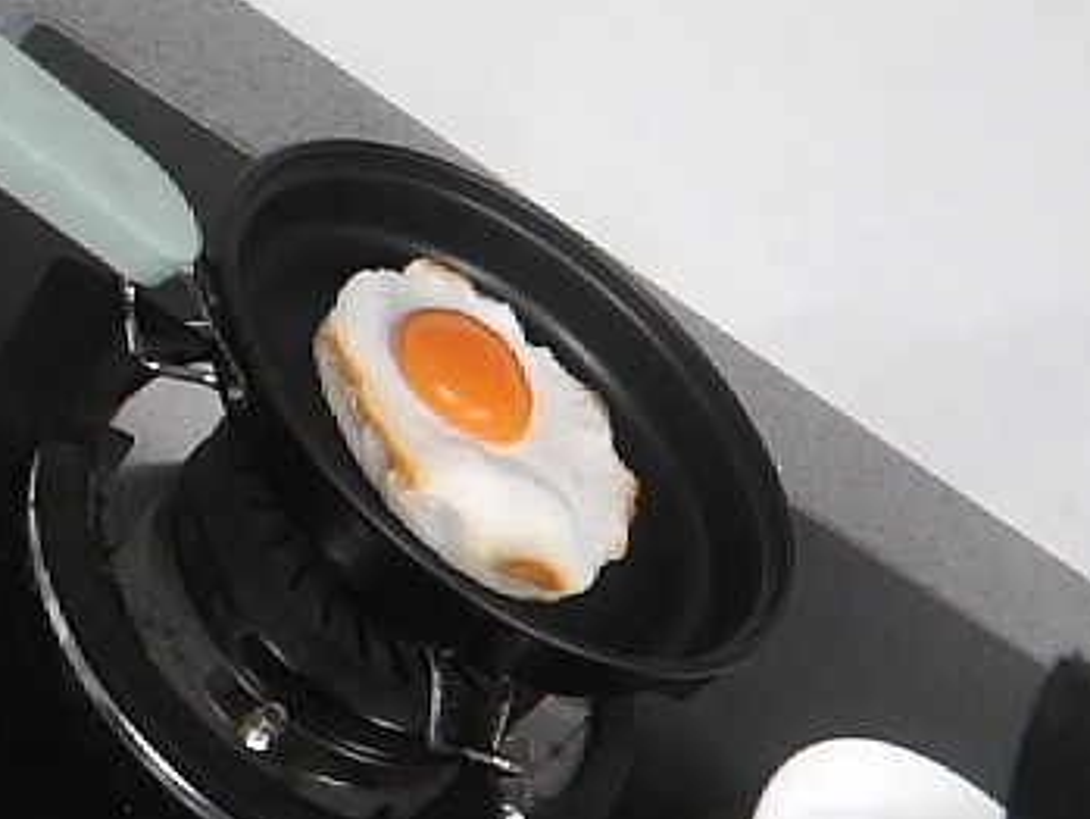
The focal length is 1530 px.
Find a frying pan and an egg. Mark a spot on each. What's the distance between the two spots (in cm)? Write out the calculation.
Frying pan: at (669, 617), depth ≈ 37.8 cm
Egg: at (488, 448), depth ≈ 36.7 cm
Difference in the image plane ≈ 6.1 cm
Depth difference = 37.8 - 36.7 = 1.1 cm
Distance = √(difference in the image plane² + depth difference²) = √(6.1² + 1.1²) = 6.2 cm
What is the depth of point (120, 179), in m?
0.28
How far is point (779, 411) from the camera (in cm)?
66.1
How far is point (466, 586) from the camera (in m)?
0.30
